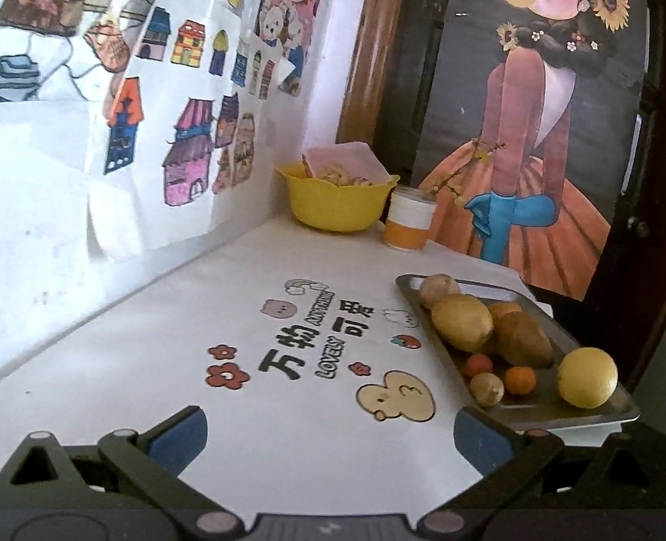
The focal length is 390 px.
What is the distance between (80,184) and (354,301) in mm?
293

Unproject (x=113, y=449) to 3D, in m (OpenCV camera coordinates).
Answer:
(-0.050, 0.039, 0.071)

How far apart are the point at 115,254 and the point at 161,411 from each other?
0.139 meters

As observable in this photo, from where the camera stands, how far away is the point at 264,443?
201 millimetres

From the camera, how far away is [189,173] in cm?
36.8

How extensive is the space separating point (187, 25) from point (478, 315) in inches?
14.77

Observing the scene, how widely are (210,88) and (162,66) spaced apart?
0.246ft

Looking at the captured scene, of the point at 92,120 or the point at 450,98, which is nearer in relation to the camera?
the point at 92,120

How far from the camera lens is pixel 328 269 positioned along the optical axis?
1.639ft

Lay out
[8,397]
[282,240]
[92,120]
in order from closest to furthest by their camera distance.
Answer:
[8,397] → [92,120] → [282,240]

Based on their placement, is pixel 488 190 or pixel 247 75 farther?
pixel 488 190

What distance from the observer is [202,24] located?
298 millimetres

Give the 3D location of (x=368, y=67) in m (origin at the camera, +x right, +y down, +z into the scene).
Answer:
(0.071, -0.410, 0.699)

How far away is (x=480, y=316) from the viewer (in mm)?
334

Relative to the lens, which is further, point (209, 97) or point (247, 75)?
point (247, 75)

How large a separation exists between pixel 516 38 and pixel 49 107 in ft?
3.345

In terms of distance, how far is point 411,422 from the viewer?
242mm

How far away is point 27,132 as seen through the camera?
0.565 ft

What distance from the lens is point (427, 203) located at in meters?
0.630

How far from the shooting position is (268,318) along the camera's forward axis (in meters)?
0.342

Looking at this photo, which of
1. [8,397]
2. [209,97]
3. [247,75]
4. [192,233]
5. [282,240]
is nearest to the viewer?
[8,397]

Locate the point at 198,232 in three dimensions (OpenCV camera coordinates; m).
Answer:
(-0.147, -0.044, 0.405)

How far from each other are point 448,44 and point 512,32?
18.2cm
